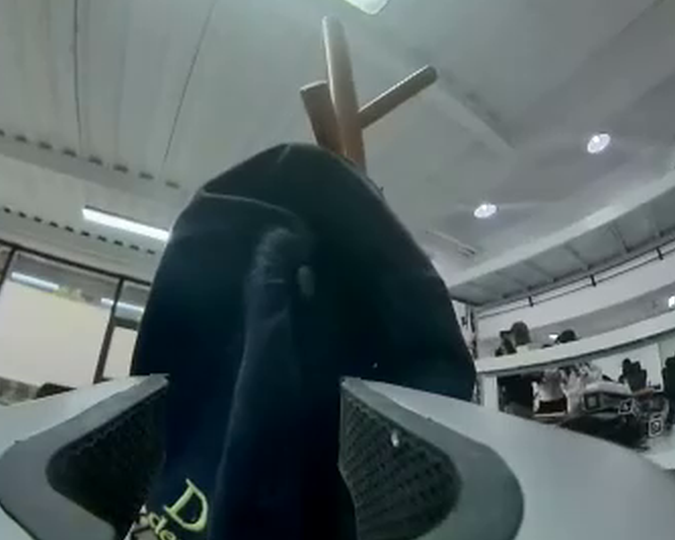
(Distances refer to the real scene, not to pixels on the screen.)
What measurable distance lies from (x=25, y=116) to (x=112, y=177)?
0.855 m

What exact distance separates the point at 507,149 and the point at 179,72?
1.987m

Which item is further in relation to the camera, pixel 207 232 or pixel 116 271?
pixel 116 271

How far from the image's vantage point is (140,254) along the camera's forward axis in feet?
11.411

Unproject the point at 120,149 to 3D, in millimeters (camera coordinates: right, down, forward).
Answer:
(-1569, -897, 1764)

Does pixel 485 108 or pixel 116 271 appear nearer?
pixel 485 108

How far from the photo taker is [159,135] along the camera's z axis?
170.3 cm

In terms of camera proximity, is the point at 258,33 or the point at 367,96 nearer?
the point at 258,33

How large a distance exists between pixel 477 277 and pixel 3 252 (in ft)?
16.207

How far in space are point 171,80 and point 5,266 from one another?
3.595 metres

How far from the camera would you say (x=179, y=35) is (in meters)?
1.107

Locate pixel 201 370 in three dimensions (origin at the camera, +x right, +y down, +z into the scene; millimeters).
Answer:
(-52, 42, 112)

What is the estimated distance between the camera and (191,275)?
0.111 meters

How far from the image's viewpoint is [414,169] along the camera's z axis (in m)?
2.239

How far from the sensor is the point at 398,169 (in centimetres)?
223.4

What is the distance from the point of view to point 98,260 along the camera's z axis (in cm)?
312.3

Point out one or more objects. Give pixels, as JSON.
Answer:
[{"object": "navy cap", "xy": [262, 307]}]

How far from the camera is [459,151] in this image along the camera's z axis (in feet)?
6.802
